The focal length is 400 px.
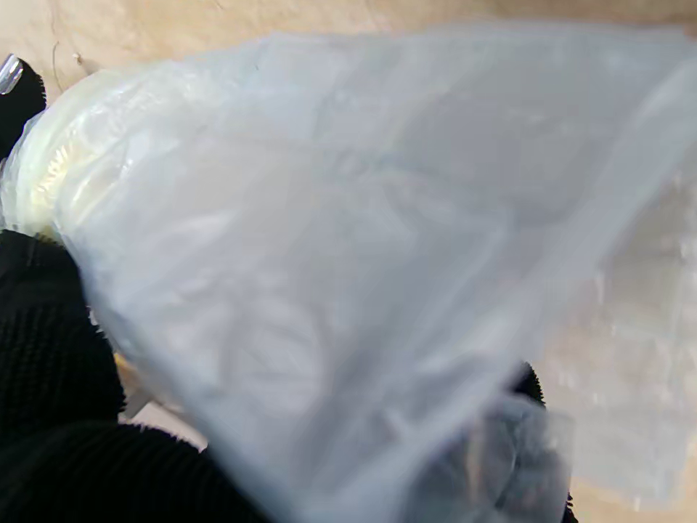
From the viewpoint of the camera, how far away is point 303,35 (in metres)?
0.111

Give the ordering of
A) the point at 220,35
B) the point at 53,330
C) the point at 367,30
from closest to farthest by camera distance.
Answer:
the point at 53,330 → the point at 367,30 → the point at 220,35

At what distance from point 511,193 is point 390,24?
0.052 metres

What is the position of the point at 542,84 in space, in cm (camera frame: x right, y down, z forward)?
(3.9, -3.6, 8.4)

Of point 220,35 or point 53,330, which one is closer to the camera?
point 53,330

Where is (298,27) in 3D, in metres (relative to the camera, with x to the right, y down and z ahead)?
(-0.014, -0.066, 0.113)

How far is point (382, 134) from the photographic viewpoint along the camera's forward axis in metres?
0.099

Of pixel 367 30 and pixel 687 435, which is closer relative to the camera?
pixel 367 30

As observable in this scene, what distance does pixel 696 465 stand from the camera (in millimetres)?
173

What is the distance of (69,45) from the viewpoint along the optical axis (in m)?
0.175

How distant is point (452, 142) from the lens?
0.307ft

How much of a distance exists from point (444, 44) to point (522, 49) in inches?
0.67

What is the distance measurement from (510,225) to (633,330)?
0.061 meters

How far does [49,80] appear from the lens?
204 mm

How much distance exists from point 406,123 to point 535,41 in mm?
30

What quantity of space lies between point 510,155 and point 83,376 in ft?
0.307

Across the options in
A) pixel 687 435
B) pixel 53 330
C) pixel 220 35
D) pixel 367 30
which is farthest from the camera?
pixel 687 435

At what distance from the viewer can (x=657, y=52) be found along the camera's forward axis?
0.257 feet

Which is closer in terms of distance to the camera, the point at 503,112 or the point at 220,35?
the point at 503,112

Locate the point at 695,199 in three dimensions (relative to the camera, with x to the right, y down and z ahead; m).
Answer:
(0.077, -0.014, 0.092)

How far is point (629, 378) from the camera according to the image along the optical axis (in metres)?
0.138

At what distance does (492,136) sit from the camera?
0.090 meters
